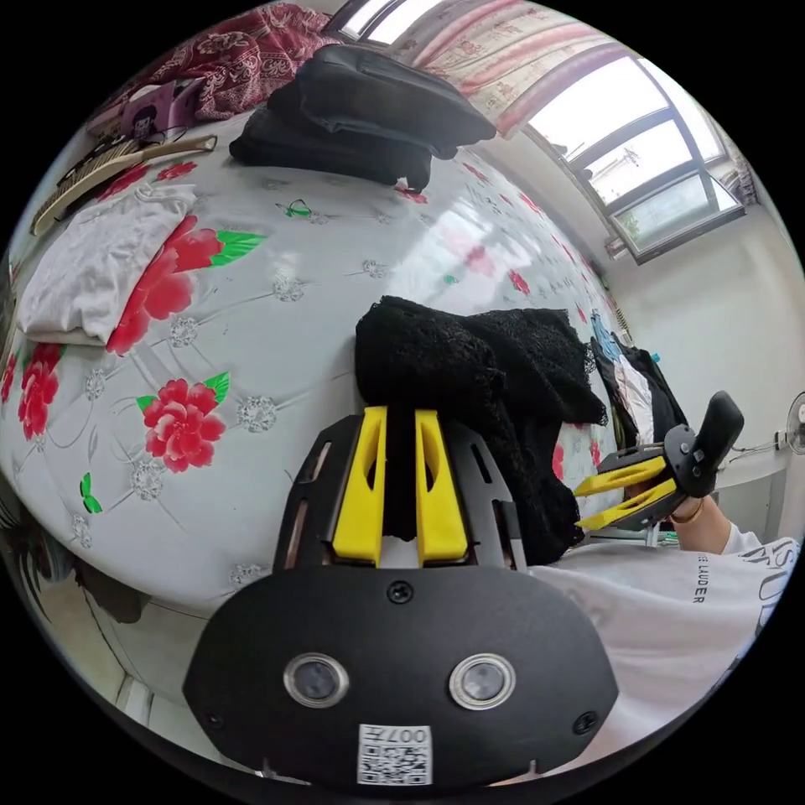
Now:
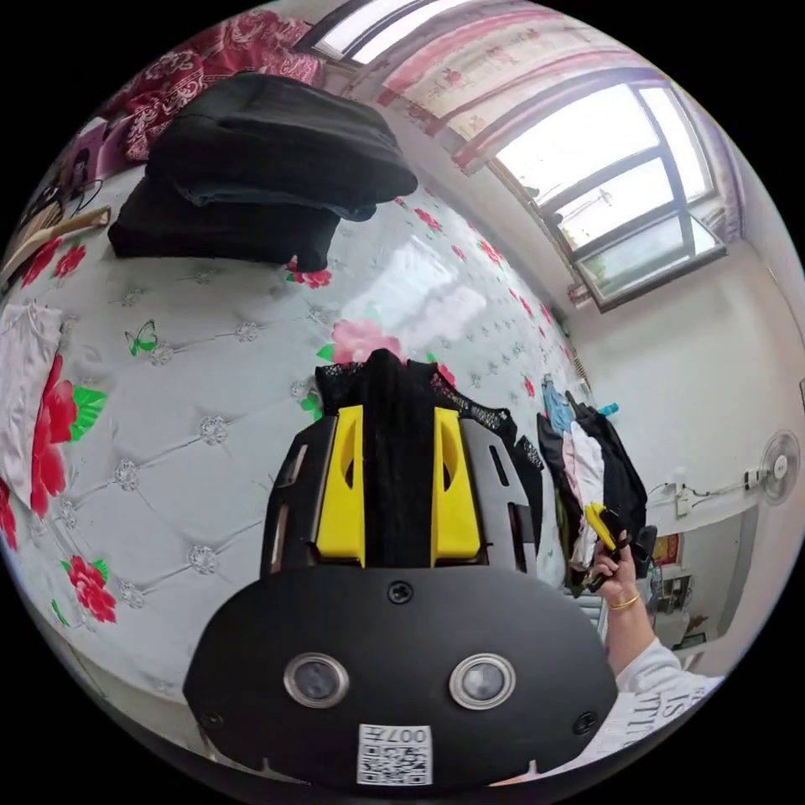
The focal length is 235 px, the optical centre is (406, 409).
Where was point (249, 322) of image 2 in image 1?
[382, 213]
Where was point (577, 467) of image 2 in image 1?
[628, 392]
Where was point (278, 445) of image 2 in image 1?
[424, 290]
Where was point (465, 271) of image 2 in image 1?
[515, 214]
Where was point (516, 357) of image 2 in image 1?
[567, 288]
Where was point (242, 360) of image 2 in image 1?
[385, 233]
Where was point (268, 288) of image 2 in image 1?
[387, 196]
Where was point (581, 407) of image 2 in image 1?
[626, 348]
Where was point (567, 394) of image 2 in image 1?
[612, 334]
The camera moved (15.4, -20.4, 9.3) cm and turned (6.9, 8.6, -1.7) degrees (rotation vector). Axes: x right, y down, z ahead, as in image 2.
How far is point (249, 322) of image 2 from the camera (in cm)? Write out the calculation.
In image 1: (382, 213)
Lens distortion: too large to triangulate
Estimated depth ≈ 31.1 cm
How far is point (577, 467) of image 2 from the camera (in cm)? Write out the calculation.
In image 1: (628, 392)
Lens distortion: too large to triangulate
Estimated depth ≈ 84.2 cm
